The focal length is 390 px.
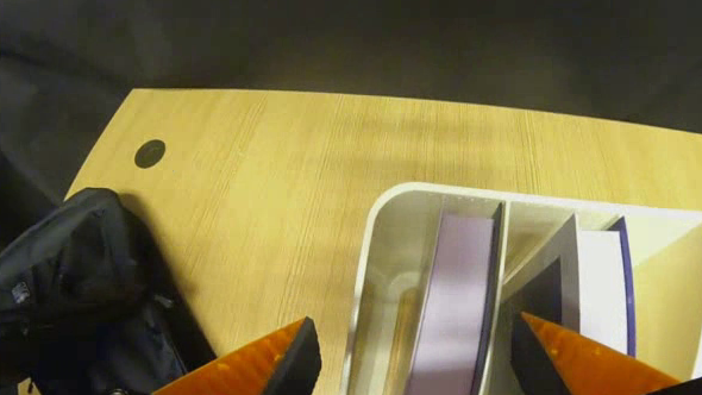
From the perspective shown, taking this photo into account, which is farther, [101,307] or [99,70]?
[99,70]

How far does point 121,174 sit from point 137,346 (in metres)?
0.30

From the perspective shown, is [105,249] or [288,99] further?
[288,99]

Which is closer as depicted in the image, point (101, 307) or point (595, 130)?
point (101, 307)

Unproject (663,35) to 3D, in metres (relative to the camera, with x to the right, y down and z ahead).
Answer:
(0.305, -0.181, 0.249)

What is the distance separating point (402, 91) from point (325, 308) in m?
0.32

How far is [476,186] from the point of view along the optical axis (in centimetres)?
41.5

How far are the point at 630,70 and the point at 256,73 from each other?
0.48m

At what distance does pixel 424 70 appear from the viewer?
1.406 feet

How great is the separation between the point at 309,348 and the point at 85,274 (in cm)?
34.8

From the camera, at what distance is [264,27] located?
15.73 inches

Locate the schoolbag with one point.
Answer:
(80, 292)

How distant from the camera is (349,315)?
364 millimetres

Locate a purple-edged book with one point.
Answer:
(450, 339)

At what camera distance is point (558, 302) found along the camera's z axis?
159 mm

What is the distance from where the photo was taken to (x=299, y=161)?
0.47 metres

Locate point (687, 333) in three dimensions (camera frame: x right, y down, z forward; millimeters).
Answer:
(232, 120, 176)

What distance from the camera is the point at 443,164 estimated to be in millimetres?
436

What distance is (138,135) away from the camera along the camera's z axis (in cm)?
55.2
